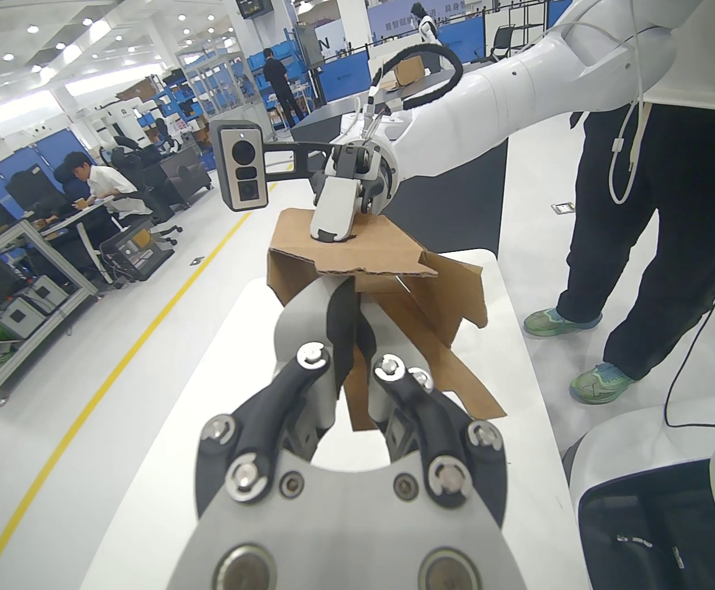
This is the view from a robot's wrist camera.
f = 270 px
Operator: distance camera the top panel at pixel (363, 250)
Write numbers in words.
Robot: fourteen centimetres
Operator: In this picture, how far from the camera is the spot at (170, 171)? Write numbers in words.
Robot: three hundred fifty centimetres
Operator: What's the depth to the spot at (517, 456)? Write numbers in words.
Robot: thirty centimetres
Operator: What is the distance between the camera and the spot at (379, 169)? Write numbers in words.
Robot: twenty centimetres
